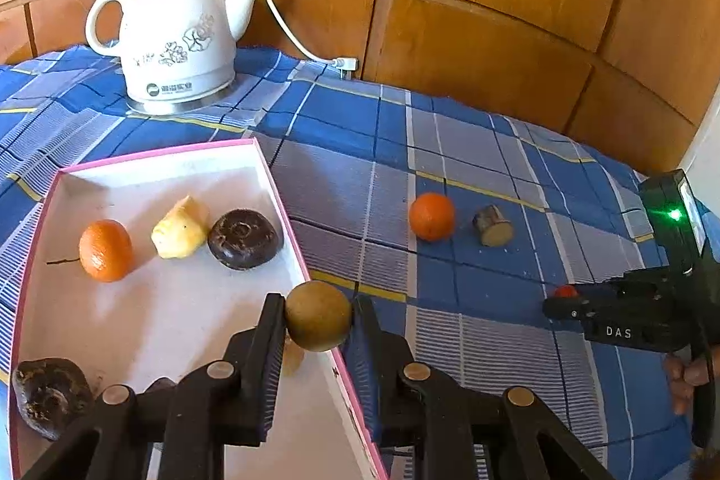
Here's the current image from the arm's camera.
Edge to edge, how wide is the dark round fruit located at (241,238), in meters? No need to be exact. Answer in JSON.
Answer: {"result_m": 0.04}
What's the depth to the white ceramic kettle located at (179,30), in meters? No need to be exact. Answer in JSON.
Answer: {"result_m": 0.32}
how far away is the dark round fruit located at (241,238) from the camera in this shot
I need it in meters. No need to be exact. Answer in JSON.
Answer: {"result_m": 0.22}
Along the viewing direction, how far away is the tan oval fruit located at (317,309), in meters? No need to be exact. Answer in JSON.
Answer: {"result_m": 0.11}
